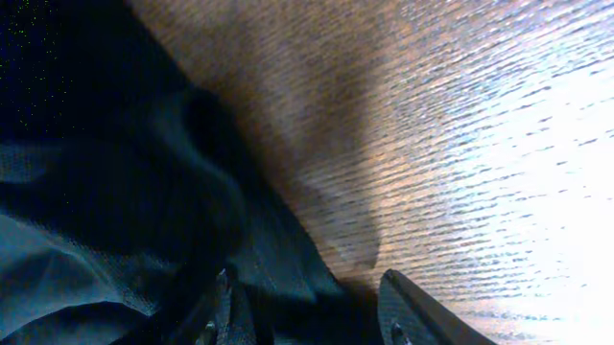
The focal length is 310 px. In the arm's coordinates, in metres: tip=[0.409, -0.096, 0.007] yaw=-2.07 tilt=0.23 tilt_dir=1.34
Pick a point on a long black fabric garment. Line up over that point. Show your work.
Long black fabric garment: pixel (137, 195)
Spot straight below the gripper: (313, 252)
Gap right in the image ≈ -0.056 m
Gap up in the image ≈ 0.022 m
Image right, in the arm's axes = (cos(yaw), sin(yaw)) = (cos(-2.07), sin(-2.07)) = (-0.479, -0.878)
Image up, in the arm's axes = (-sin(yaw), cos(yaw)) = (0.878, -0.479)
Move = gap right × image right + gap up × image up = -0.056 × (-0.479, -0.878) + 0.022 × (0.878, -0.479) = (0.046, 0.039) m
Goal = tip + move = (0.409, -0.096) + (0.046, 0.039) = (0.455, -0.057) m
Length of the move = √(0.046² + 0.039²) = 0.060 m
Lined up already (within 0.02 m)? 0.060 ≥ 0.02, so no
